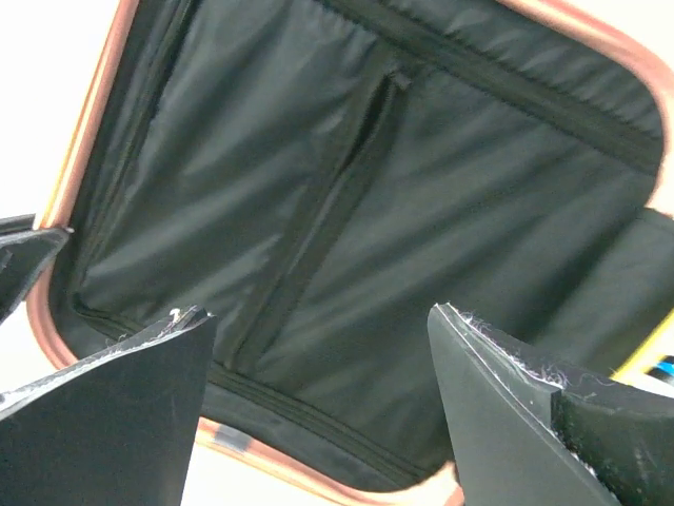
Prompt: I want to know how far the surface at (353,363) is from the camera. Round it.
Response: 37 centimetres.

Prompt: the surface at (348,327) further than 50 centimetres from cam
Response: No.

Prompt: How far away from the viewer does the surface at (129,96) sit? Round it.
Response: 32 centimetres.

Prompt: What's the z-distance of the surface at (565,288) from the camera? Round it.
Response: 34 centimetres.

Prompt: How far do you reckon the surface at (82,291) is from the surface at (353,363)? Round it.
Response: 22 centimetres.

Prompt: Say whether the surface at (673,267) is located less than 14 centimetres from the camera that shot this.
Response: No.

